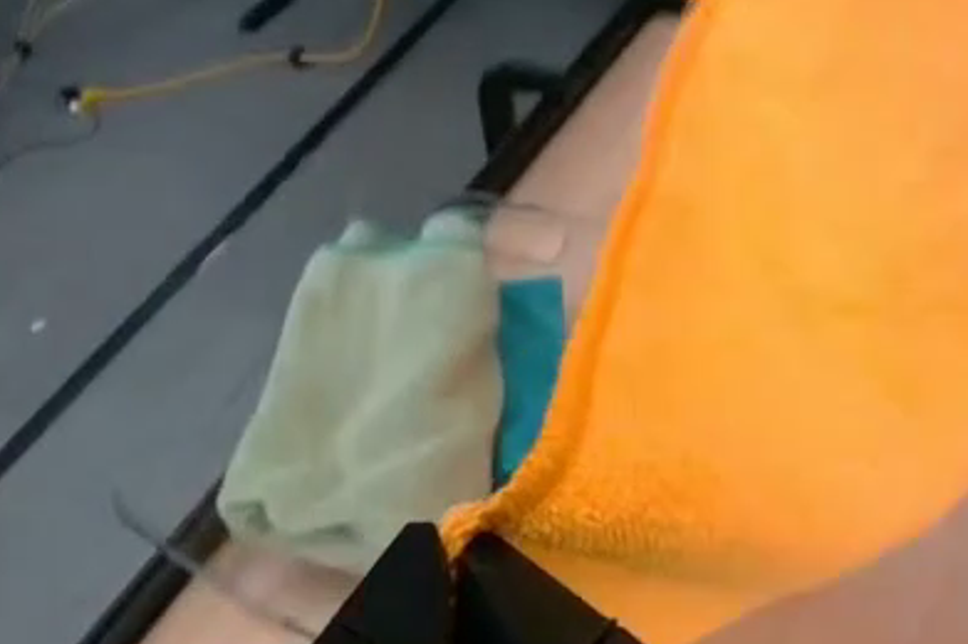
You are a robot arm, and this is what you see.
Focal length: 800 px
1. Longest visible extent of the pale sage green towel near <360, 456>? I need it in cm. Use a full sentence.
The longest measurement of the pale sage green towel near <360, 456> is around 19.6 centimetres.
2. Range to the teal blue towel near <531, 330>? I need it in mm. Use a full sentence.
The camera is separated from the teal blue towel near <531, 330> by 441 millimetres.
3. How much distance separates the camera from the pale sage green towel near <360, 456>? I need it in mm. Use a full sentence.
Relative to the camera, the pale sage green towel near <360, 456> sits at a depth of 396 millimetres.
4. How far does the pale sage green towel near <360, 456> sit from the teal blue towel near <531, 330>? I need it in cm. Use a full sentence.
Taking depth into account, the teal blue towel near <531, 330> and the pale sage green towel near <360, 456> are 12.4 centimetres apart.
